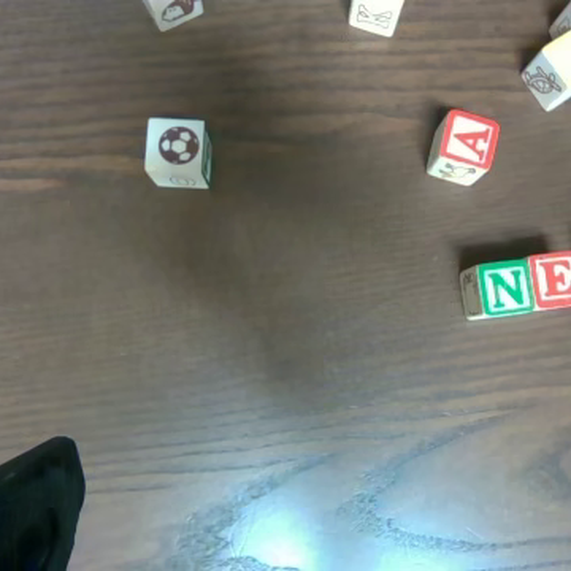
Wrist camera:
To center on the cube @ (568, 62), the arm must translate right.
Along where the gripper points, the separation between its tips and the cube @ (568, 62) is 0.254 meters.
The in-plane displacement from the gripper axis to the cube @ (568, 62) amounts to 0.141 meters to the right and 0.058 meters up.
